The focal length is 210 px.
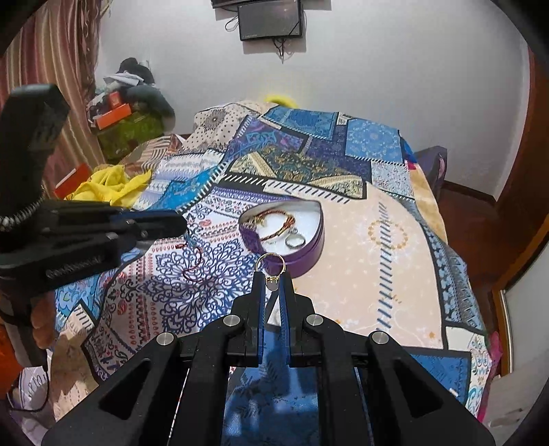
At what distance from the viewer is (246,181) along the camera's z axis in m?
0.35

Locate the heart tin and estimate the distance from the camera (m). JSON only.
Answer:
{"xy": [311, 252], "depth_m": 0.204}

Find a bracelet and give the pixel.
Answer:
(275,225)

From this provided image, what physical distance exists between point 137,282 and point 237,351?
0.593 ft

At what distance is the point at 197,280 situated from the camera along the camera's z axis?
222mm

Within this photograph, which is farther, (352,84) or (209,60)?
(209,60)

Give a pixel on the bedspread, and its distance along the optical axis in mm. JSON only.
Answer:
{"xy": [384, 274], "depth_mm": 190}

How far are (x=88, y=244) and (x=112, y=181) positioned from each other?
68.9cm

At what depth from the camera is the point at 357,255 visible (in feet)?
0.71

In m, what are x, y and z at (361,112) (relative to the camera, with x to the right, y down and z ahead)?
(0.622, -0.763, 1.161)

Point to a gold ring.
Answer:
(271, 263)

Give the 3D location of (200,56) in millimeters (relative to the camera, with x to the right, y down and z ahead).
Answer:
(-485, -1241, 1112)

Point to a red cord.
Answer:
[200,257]

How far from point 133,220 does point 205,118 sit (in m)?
0.66

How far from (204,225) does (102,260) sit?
0.21 metres

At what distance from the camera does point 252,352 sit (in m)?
0.07

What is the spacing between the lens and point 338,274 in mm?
203

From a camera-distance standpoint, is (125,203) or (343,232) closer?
(343,232)

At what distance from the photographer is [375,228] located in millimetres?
245

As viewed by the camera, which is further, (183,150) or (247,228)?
(183,150)

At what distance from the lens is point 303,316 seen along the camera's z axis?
0.267ft

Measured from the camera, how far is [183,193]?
1.106ft
